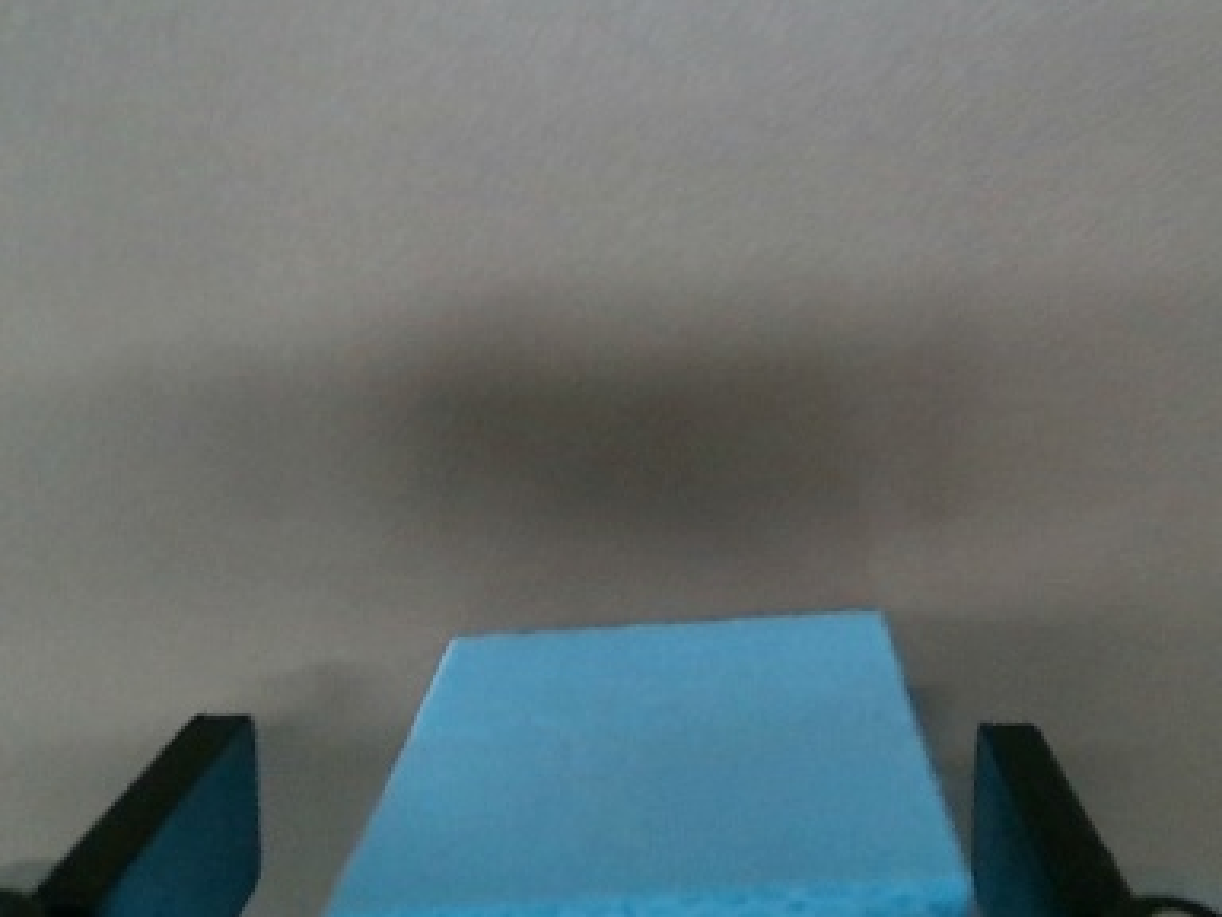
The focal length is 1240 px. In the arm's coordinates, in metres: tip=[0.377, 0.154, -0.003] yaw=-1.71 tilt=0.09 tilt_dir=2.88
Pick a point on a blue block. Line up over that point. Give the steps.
Blue block: pixel (660, 829)
Where the gripper would land: (619, 747)
Offset right in the picture ≈ 0.007 m
Offset up in the picture ≈ 0.014 m (as if seen from straight overhead; perspective puts the point's pixel below the landing spot)
Picture right, in the arm's axes = (cos(yaw), sin(yaw)) = (cos(-1.71), sin(-1.71)) = (-0.139, -0.990)
Picture up, in the arm's axes = (-sin(yaw), cos(yaw)) = (0.990, -0.139)
Move = offset right × picture right + offset up × picture up = 0.007 × (-0.139, -0.990) + 0.014 × (0.990, -0.139) = (0.013, -0.009) m
New position = tip + move = (0.377, 0.154) + (0.013, -0.009) = (0.390, 0.145) m
Distance to move = √(0.013² + (-0.009)²) = 0.016 m
Already lined up (within 0.02 m)? 0.016 < 0.02, so yes
